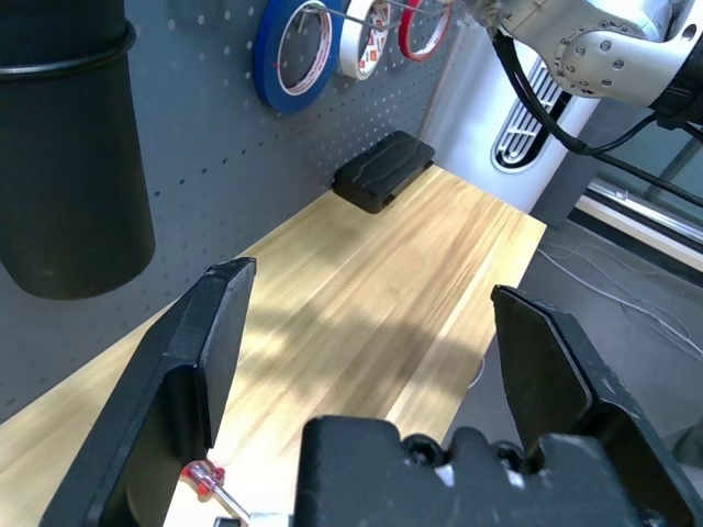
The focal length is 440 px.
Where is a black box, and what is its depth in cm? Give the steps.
Position in the image: (383, 169)
Edges: (366, 151), (402, 190)
Apparent span = √((402 - 366)² + (190 - 151)²) = 53 px
True span ≈ 8.2 cm
Depth = focal length · true span / apparent span = 440 · 8.2 / 53 = 68.1 cm
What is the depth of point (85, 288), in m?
0.178
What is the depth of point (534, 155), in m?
1.015
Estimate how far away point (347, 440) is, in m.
0.061
